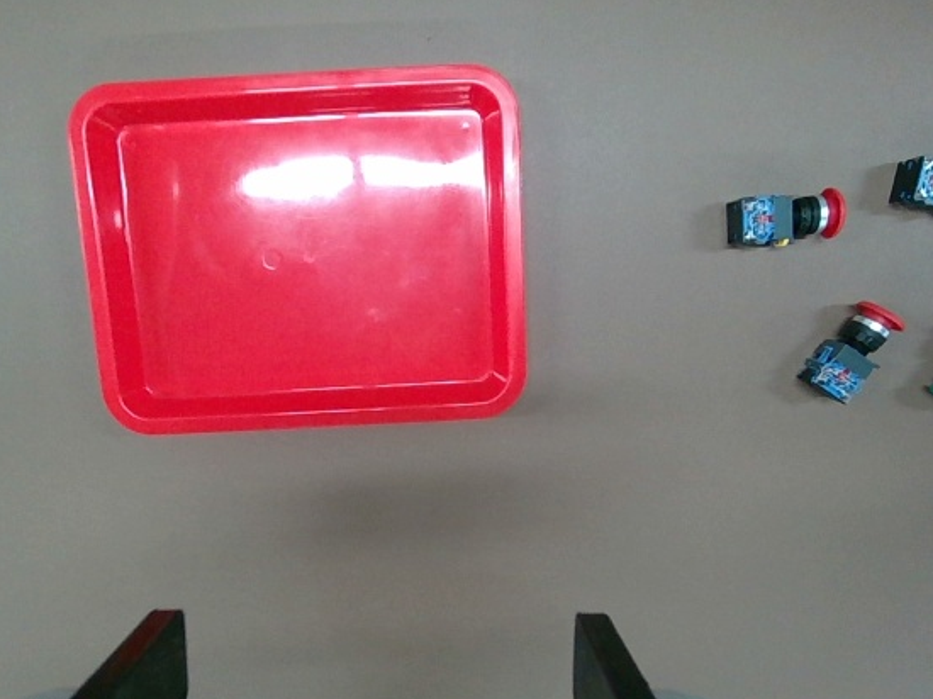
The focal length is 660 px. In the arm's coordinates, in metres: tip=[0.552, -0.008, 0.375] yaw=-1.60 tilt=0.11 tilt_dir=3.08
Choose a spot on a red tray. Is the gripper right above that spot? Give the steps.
Red tray: at (304, 258)
Where the gripper would land: (413, 364)
Error right in the picture ≈ -0.085 m
Error up in the picture ≈ 0.087 m
Picture right, in the arm's axes = (cos(yaw), sin(yaw)) = (cos(-1.60), sin(-1.60)) = (-0.029, -1.000)
Picture up, in the arm's axes = (-sin(yaw), cos(yaw)) = (1.000, -0.029)
Move = error right × picture right + error up × picture up = -0.085 × (-0.029, -1.000) + 0.087 × (1.000, -0.029) = (0.089, 0.082) m
Goal = tip + move = (0.552, -0.008) + (0.089, 0.082) = (0.641, 0.074) m
Distance to move = √(0.089² + 0.082²) = 0.121 m
Lined up (within 0.02 m)? 0.121 ≥ 0.02, so no
